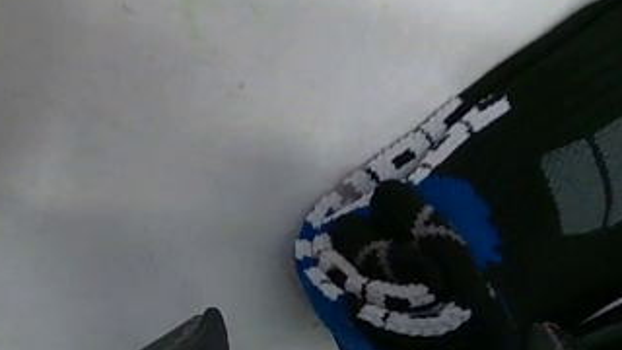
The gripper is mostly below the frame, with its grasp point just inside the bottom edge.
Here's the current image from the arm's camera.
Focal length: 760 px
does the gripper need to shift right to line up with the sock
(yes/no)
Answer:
yes
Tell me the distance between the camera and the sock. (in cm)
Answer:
19.9 cm
